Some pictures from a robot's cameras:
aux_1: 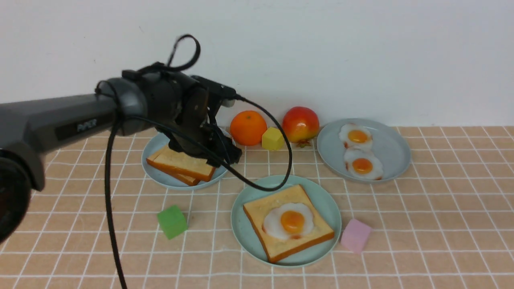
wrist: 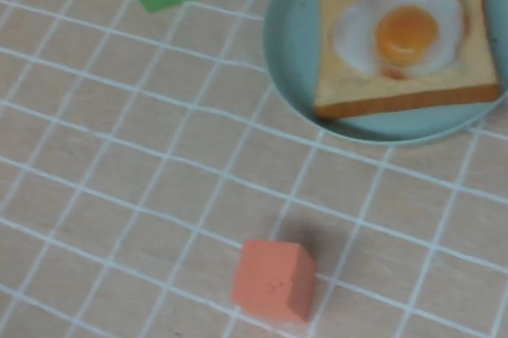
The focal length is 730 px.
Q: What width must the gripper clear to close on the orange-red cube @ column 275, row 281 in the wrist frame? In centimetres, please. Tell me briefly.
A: Just about 4.8 cm.
